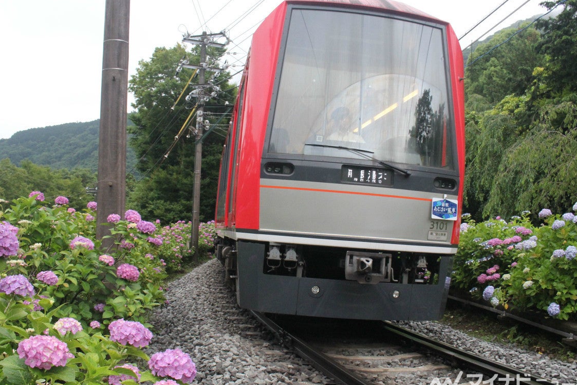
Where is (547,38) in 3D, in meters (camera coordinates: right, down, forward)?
(9.70, -5.75, 19.42)

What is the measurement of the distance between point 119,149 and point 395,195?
2.55 metres

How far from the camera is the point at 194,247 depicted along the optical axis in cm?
1886

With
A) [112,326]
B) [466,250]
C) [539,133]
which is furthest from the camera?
[539,133]

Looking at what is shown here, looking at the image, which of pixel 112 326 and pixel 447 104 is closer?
pixel 112 326

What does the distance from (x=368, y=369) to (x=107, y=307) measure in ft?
7.30

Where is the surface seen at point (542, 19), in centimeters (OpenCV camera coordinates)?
(1002, -679, 2046)

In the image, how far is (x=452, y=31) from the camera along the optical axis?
5087 mm

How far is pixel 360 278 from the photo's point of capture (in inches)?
176

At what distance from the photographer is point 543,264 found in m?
5.52

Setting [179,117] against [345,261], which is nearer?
[345,261]

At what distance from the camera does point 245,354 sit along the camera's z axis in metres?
4.48

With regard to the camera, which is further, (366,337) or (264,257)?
(366,337)

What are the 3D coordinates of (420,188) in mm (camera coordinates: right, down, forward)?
(1181, -35, 4666)

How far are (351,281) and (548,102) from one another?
15.9 meters

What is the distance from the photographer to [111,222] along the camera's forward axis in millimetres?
4510

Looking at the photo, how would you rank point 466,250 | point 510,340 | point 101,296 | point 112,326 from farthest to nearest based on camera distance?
point 466,250
point 510,340
point 101,296
point 112,326

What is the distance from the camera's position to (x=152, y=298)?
529 centimetres

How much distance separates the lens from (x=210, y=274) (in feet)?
40.6

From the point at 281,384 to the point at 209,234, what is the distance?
18.6 m

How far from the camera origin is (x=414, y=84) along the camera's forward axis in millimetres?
4880

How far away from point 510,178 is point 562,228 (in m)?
7.49

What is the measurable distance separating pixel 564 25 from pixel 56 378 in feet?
70.8
